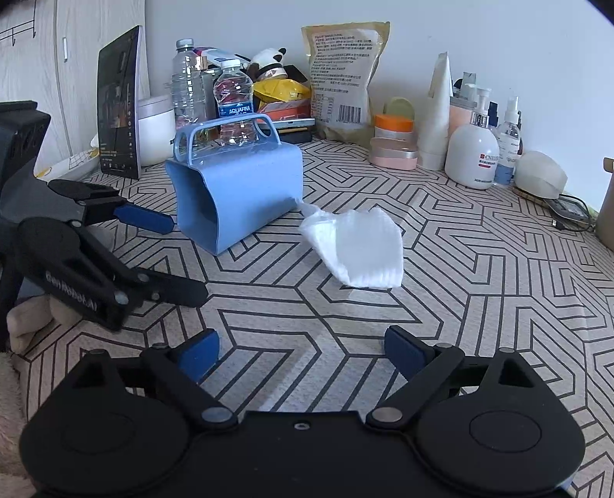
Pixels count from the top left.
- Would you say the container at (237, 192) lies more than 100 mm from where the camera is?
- yes
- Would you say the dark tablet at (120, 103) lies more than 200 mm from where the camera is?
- yes
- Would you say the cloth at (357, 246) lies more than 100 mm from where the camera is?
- yes
